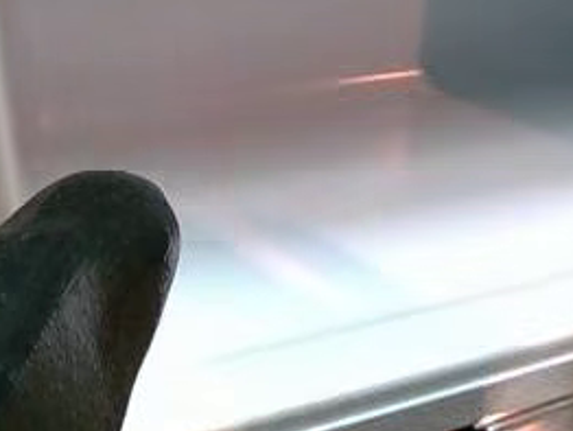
Q1. Is point (68,235) located more distant from the camera compared to point (552,313)? True or false?
A1. false

Q2. Length of the straight line joining point (403,410) and point (552,313)? Use a full sentence.
A2. Point (552,313) lies at a distance from point (403,410) of about 0.073 metres.

Q3. Out of point (331,429) and point (112,195), which one is the farther away? Use a full sentence.
A3. Of point (331,429) and point (112,195), the one sitting further away is point (331,429).

Q4. what depth is point (567,394) at
Use a full sentence.
A4. Seen from the camera, point (567,394) lies at a depth of 0.345 metres.

